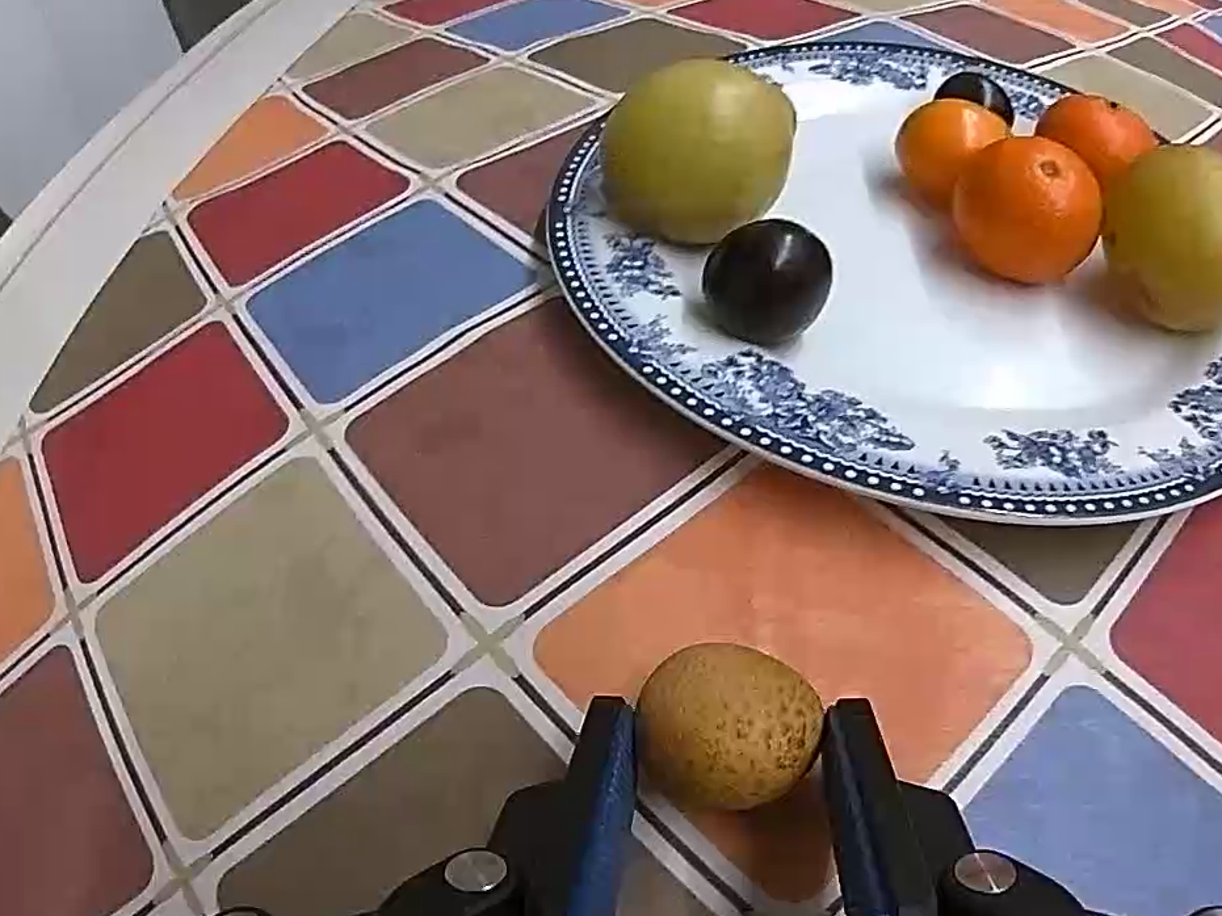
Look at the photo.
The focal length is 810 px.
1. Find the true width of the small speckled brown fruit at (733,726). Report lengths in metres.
The span of the small speckled brown fruit at (733,726) from edge to edge is 0.026 m.
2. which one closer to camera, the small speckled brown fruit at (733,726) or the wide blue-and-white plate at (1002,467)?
Between the small speckled brown fruit at (733,726) and the wide blue-and-white plate at (1002,467), the one closer to the camera is the small speckled brown fruit.
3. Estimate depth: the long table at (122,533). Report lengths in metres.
Along the camera's viewing axis, the long table at (122,533) is 0.154 m out.
